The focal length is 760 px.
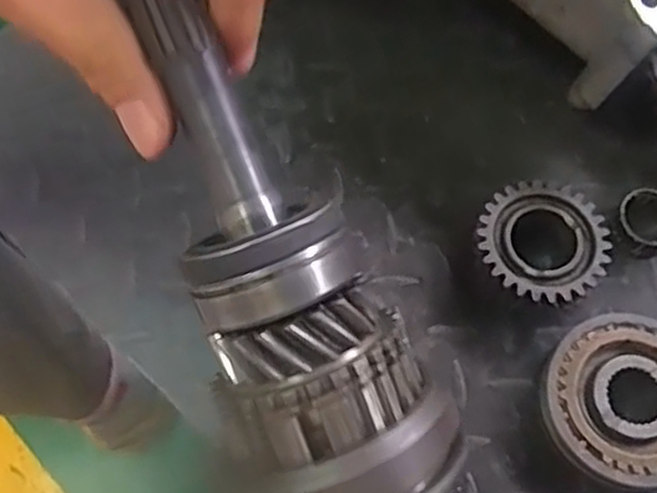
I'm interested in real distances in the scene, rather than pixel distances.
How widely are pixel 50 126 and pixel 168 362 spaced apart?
0.15 m

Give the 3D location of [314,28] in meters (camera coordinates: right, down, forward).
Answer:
(-0.008, -0.132, 0.463)

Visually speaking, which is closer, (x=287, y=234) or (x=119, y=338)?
(x=287, y=234)

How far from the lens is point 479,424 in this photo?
36.5cm

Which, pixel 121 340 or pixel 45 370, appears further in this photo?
pixel 45 370

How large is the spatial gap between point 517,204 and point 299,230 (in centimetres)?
22.0

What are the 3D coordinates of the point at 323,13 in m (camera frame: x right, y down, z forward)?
(-0.003, -0.143, 0.470)

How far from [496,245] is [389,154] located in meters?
0.09

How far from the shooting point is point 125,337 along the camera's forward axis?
0.38 meters

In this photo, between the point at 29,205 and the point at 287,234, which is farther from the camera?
the point at 29,205

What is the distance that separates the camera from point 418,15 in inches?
18.41

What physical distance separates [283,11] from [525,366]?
256mm

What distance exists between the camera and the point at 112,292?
39.0 centimetres

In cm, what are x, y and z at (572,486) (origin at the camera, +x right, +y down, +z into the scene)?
(11.5, 11.3, 35.6)

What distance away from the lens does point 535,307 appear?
390 millimetres

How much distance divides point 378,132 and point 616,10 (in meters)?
0.14

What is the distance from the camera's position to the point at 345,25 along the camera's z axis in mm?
466

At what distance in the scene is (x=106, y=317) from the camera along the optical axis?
0.38m

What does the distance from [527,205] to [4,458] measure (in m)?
0.91

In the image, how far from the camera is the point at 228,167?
19.5cm

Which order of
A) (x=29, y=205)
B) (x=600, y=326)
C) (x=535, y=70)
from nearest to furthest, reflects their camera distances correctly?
(x=600, y=326), (x=29, y=205), (x=535, y=70)

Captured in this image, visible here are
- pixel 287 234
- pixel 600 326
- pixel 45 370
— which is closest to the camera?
pixel 287 234

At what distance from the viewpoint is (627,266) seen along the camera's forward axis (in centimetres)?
40.1
